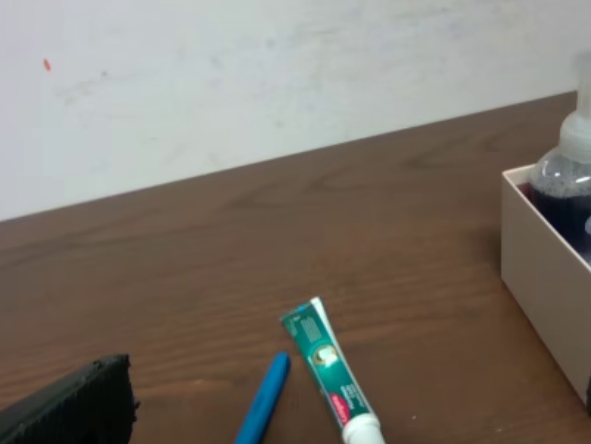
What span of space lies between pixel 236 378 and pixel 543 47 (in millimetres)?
549

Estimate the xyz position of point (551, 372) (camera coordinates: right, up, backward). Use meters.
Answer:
(0.155, -0.091, -0.275)

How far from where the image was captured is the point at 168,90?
573mm

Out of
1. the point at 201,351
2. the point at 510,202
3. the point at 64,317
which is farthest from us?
the point at 64,317

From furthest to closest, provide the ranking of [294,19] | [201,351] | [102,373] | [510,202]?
[294,19]
[201,351]
[510,202]
[102,373]

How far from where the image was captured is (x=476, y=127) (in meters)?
0.581

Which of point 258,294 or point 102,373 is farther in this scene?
point 258,294

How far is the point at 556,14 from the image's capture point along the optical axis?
22.06 inches

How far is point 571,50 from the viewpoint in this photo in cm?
58.6

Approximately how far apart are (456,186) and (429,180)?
0.031m

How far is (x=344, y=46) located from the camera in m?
0.562

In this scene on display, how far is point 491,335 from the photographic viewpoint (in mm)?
310

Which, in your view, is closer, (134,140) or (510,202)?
(510,202)

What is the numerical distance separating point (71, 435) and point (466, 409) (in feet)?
0.794

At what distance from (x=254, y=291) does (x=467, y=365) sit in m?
0.186

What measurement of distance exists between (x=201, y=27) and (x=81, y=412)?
0.523 m

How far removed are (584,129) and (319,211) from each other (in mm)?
281

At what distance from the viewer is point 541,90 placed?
0.612 metres

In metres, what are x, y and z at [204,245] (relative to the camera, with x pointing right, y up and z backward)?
(-0.088, -0.023, -0.488)

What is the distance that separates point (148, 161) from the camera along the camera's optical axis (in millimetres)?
616

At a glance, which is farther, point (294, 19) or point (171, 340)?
point (294, 19)

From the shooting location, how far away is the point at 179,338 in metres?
0.382

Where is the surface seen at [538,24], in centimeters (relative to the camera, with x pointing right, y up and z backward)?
(30.8, 25.1, -56.5)
